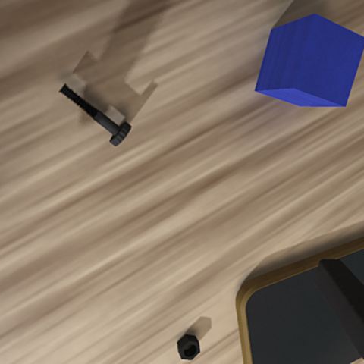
How far does the nut at pixel (x=190, y=351) lie from the point of view of this shot? Roughly is fine. Spell it out. fifteen centimetres
How far does the block at pixel (x=311, y=63) lie from the point of view of this shot? Roughly is fine. Spell it out. eleven centimetres
How far does the phone at pixel (x=303, y=317) lie from the point of view of this shot? Roughly is fine. Spell it out. seventeen centimetres
How far does the bolt at pixel (x=99, y=116) lie from the point of view of this shot? Roughly is fine. Spell it out. eleven centimetres
How far does point (x=143, y=286) lie from the point of view of this shot? Roughly is fine. Spell it out. fourteen centimetres
